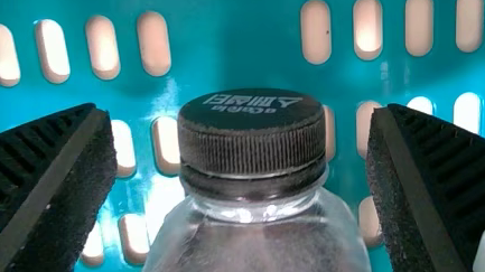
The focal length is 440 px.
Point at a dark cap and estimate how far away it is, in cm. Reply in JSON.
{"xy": [252, 144], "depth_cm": 10.1}
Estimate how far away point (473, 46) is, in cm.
15.4
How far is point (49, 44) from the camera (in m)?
0.151
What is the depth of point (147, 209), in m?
0.166
